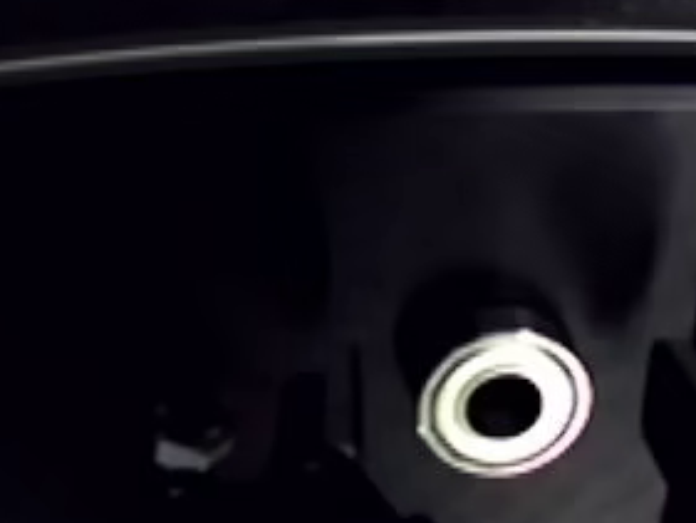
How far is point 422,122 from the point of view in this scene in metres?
0.164

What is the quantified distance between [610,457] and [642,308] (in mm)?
38

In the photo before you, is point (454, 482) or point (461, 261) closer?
point (461, 261)

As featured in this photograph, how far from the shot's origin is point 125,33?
0.553ft

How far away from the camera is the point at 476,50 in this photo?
0.553 ft

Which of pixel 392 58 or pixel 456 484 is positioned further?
pixel 456 484

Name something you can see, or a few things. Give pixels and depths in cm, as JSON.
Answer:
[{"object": "silver bearing", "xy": [506, 410], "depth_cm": 18.7}, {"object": "black housing", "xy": [117, 375], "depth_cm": 18.5}]

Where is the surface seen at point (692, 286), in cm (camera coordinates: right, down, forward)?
(6.9, 0.5, 18.1)

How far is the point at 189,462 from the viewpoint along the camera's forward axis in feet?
0.599

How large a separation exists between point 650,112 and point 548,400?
6.0cm

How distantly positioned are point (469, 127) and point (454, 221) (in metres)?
0.018

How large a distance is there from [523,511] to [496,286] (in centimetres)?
6.0

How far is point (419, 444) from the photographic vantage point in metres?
0.196

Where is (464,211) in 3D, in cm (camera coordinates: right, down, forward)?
(2.1, -0.9, 17.3)

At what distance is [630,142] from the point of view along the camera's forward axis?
16.7 centimetres

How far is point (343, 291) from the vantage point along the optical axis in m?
0.179

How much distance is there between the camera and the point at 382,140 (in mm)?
166
